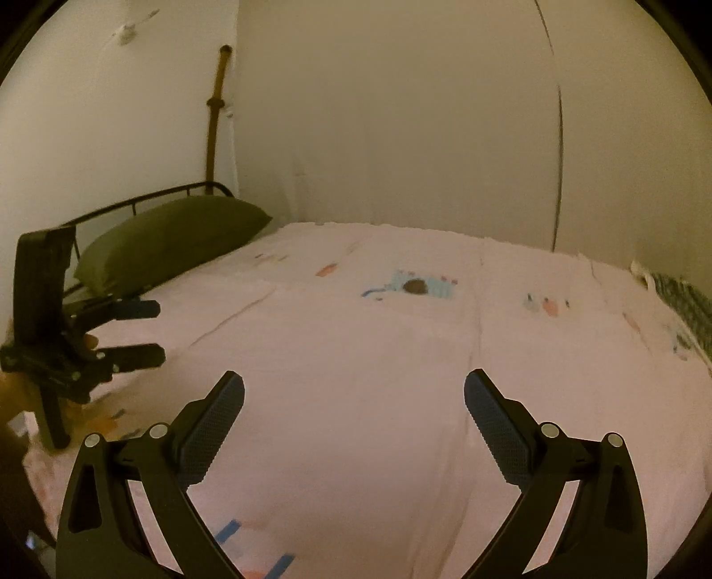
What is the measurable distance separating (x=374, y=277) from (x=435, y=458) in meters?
0.358

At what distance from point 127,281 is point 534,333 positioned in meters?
0.738

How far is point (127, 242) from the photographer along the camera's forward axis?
43.7 cm

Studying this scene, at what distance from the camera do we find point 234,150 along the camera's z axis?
99.2 cm

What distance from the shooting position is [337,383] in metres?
0.263

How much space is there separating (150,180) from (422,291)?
98.4cm

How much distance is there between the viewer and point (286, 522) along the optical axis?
0.440 feet

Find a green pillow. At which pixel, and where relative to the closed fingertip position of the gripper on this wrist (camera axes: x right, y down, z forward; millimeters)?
(169, 241), offset (-420, -168, 398)

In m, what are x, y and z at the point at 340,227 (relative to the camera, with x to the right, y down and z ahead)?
(-0.033, -0.225, 0.862)

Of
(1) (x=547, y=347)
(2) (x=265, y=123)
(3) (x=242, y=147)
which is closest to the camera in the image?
(1) (x=547, y=347)

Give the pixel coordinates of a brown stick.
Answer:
(216, 116)

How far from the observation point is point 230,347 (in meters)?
0.322

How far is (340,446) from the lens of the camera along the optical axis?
196 mm

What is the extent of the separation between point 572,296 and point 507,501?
42.5 cm

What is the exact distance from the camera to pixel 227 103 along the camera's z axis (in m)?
0.877

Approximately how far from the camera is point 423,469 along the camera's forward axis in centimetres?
16.9

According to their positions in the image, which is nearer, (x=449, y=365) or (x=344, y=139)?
(x=449, y=365)

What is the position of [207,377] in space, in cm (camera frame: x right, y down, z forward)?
(-16.0, 8.9, 26.8)

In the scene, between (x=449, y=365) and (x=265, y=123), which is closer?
(x=449, y=365)
